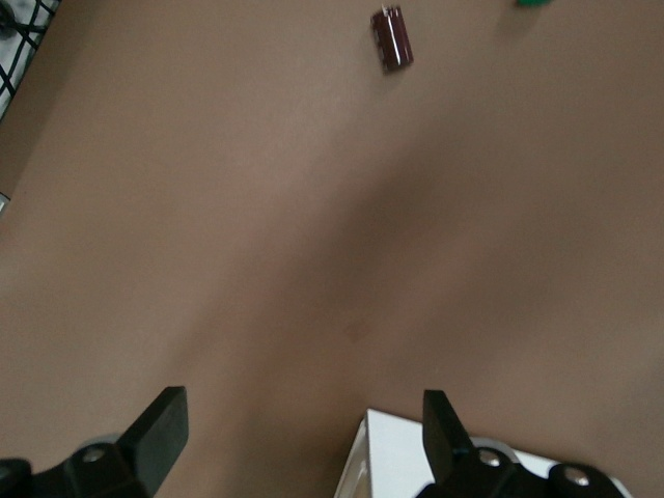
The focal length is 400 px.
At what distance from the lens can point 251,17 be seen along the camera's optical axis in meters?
0.398

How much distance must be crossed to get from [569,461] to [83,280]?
0.674 meters

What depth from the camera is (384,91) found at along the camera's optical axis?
0.415 meters

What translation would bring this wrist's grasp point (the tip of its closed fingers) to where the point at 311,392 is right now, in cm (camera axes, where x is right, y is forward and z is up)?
(-1.9, 35.4, -12.4)

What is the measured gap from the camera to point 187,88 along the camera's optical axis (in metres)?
0.418

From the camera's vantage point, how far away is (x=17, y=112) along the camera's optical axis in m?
0.427

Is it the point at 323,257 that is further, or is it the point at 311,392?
the point at 311,392

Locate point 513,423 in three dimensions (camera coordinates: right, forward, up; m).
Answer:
(0.236, 0.526, -0.229)

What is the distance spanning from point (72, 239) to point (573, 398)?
650 mm

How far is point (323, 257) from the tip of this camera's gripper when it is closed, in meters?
0.307

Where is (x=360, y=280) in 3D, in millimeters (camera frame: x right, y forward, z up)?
(30, 474, -35)

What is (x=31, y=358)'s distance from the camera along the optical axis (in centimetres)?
51.0

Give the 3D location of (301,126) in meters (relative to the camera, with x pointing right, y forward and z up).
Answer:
(-0.035, 0.426, 0.132)

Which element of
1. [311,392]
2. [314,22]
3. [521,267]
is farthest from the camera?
[311,392]

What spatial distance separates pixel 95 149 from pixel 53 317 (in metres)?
0.220

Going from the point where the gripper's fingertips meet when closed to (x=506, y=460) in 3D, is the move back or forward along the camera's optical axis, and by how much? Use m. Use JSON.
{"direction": "back", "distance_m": 0.060}

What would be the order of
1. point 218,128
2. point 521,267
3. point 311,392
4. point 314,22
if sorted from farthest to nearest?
point 311,392 > point 521,267 > point 218,128 > point 314,22

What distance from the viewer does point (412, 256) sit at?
46.5cm

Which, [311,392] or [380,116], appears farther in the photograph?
[311,392]

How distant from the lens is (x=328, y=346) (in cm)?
49.9

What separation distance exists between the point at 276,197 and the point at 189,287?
154 millimetres

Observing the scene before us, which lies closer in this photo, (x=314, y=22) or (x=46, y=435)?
(x=314, y=22)

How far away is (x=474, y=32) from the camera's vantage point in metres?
0.398

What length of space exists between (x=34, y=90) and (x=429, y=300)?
0.490 meters

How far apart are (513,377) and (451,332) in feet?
0.340

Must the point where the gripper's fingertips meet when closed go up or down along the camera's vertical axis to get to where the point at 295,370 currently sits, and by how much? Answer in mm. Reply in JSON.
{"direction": "down", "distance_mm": 93}

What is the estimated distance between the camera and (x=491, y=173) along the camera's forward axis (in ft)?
1.431
